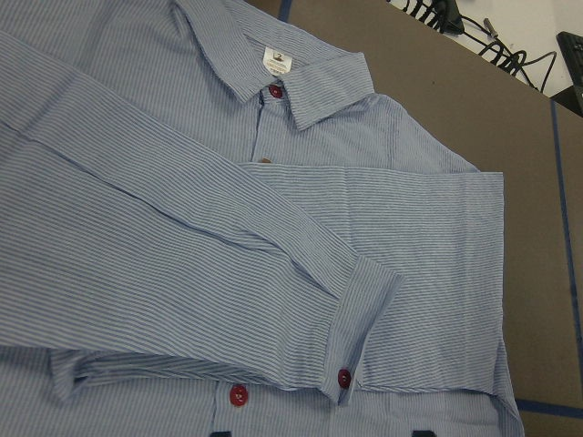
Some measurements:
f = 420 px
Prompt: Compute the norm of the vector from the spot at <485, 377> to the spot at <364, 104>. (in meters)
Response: around 0.269 metres

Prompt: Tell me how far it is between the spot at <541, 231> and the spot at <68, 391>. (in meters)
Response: around 0.492 metres

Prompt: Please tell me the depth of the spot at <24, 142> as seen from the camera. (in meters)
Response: around 0.261 metres

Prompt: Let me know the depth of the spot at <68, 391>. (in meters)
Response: around 0.231 metres

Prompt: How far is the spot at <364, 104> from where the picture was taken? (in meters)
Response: around 0.397 metres

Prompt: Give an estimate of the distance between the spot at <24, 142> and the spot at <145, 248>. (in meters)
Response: around 0.098 metres

